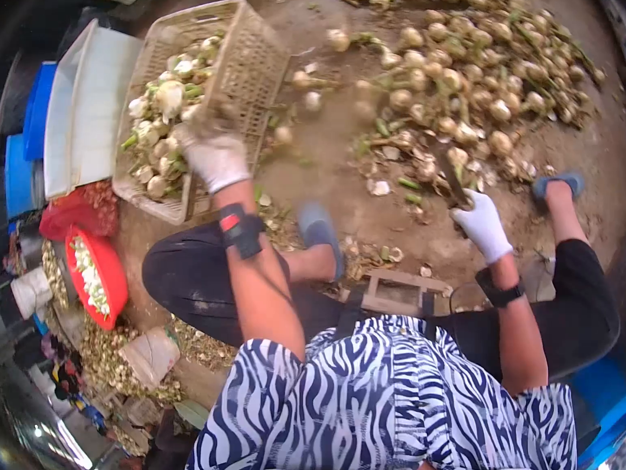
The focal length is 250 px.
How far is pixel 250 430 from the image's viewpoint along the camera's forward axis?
151 millimetres

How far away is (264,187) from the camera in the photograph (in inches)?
27.86

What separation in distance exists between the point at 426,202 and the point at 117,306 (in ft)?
5.489

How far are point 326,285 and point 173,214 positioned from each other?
0.469 metres

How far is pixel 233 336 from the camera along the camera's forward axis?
1.260 feet

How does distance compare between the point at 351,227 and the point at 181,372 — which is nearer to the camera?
the point at 351,227

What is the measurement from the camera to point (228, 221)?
295 millimetres

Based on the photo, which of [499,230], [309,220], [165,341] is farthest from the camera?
[165,341]

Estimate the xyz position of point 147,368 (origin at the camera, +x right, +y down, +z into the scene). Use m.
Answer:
(-0.799, 0.614, 0.870)

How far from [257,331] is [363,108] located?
0.534 meters

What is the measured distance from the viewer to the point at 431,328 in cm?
38.2

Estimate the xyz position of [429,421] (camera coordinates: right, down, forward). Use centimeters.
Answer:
(10.0, 16.1, 15.5)

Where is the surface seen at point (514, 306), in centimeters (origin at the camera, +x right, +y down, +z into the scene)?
(29.6, 10.2, 26.9)

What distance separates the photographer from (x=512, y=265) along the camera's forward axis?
281 mm

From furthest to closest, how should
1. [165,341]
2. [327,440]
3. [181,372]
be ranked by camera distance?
[181,372] → [165,341] → [327,440]

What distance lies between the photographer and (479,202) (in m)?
0.322

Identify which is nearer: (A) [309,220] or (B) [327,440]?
(B) [327,440]

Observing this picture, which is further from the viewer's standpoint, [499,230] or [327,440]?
[499,230]

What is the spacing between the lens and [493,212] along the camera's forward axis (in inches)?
12.32

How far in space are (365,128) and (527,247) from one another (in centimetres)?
57.8

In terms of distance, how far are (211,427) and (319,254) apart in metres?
0.469

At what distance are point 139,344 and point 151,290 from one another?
0.882 metres

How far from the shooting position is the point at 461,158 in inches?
19.94
